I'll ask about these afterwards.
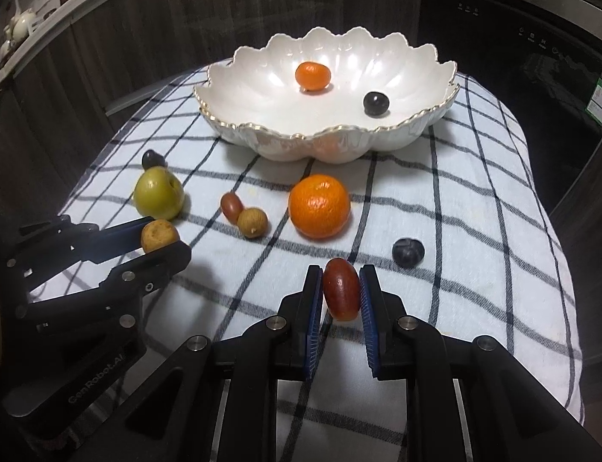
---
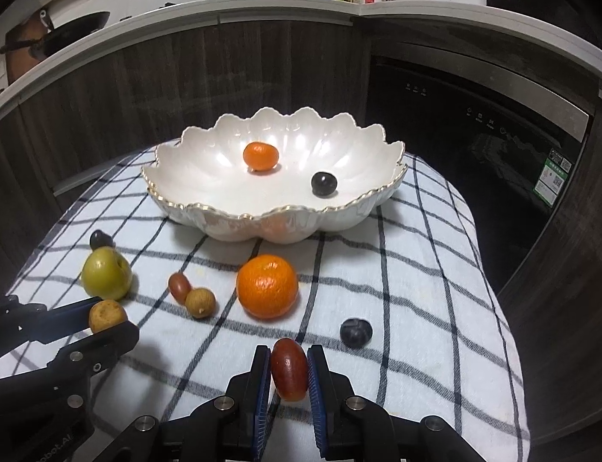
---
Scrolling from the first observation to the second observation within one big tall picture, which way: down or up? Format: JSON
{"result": "up"}
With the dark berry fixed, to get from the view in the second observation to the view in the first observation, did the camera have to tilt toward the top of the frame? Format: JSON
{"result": "no"}
